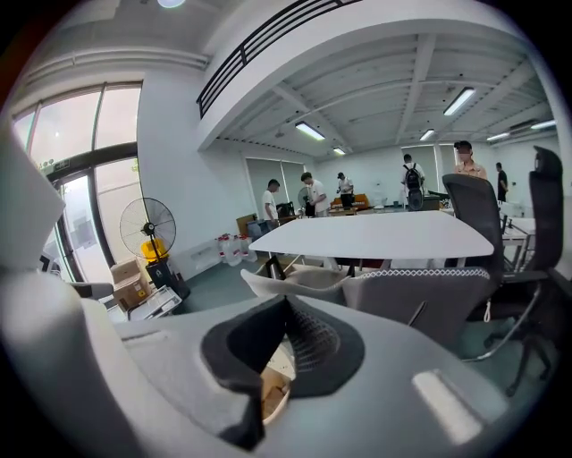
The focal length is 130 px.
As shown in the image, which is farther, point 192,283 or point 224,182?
point 224,182

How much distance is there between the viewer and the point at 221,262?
2.556 m

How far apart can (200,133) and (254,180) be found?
1.848 meters

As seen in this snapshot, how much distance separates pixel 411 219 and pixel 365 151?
588.1cm

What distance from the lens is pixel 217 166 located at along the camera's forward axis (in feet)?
8.844

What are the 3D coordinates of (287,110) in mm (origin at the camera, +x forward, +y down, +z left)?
(2105, -2271, -3)

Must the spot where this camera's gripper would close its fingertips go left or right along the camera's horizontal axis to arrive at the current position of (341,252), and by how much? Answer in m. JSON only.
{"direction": "right", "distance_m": 0.220}

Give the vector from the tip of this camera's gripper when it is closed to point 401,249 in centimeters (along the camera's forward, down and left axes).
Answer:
(29.5, 2.0, -42.2)

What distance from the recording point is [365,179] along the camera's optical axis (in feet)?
16.973

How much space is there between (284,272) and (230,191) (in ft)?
8.794

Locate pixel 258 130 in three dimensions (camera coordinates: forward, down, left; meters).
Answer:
(2.702, -2.295, 0.661)

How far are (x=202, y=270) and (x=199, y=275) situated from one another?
0.176 meters

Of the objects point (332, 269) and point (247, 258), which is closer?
point (332, 269)

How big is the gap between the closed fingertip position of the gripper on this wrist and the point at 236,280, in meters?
2.011

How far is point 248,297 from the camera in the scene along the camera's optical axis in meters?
1.449

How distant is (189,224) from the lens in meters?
2.224

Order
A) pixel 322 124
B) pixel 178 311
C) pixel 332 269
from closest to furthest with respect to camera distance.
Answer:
pixel 332 269, pixel 178 311, pixel 322 124

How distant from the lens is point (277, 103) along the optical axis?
183.4 centimetres

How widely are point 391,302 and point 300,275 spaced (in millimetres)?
709

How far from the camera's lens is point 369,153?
475.1cm

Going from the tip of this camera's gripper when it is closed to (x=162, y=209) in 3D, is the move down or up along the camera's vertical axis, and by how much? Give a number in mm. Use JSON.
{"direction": "up", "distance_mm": 316}

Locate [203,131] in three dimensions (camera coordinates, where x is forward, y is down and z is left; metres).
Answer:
(1.930, -1.802, 1.544)

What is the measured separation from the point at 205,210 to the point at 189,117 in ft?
6.916

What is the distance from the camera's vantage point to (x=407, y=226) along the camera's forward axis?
56.1cm

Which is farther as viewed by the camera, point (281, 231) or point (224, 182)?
point (224, 182)

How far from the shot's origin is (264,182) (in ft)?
13.031

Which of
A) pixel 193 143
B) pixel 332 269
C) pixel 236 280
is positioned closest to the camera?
pixel 332 269
